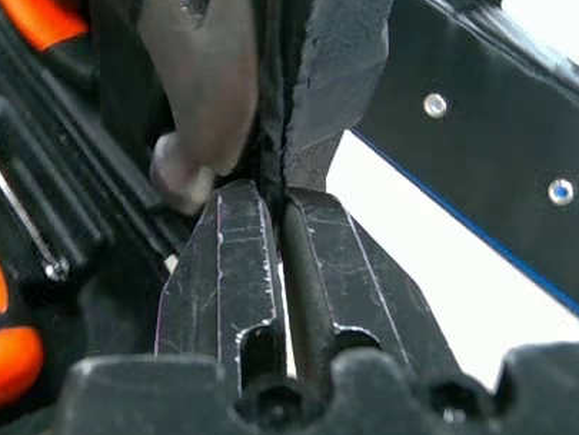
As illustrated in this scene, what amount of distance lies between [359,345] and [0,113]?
145 mm

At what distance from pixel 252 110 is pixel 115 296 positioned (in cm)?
8.1

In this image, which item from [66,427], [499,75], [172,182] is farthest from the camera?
[499,75]

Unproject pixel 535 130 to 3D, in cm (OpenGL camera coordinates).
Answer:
(14.5, 5.2, -35.0)

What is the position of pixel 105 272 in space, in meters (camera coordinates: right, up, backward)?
(-0.050, -0.015, -0.150)

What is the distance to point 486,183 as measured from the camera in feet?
1.204

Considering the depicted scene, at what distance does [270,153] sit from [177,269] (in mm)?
31

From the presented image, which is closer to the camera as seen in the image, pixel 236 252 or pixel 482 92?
pixel 236 252

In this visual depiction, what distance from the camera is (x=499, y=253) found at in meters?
0.374

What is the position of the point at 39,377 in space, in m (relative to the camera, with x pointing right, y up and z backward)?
(-0.061, -0.039, -0.133)

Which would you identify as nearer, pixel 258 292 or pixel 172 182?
pixel 258 292

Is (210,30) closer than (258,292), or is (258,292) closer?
(258,292)

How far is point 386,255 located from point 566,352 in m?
0.024

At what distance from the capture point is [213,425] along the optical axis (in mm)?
51

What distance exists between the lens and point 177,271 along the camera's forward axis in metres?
0.072

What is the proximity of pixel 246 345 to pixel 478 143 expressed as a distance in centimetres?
33.0

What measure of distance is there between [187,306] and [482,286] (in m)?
0.327

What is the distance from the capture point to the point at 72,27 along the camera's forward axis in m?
0.168

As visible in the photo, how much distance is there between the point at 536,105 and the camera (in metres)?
0.346

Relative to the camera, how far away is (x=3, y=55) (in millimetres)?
172

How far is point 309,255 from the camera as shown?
0.074 m

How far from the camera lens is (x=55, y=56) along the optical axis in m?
0.164

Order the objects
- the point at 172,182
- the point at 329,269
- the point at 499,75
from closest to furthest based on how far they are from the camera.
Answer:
the point at 329,269, the point at 172,182, the point at 499,75
